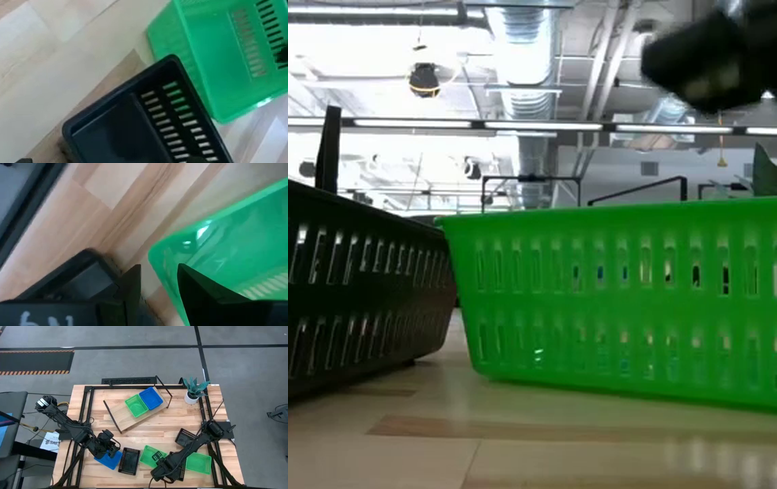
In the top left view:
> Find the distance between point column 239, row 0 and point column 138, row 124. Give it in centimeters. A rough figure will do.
18
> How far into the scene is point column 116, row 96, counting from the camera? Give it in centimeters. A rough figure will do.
22
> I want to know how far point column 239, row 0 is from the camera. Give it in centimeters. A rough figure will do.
37
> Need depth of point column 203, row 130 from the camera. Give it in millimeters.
262
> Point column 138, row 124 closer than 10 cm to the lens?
no
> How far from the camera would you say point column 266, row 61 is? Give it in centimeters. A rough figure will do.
38
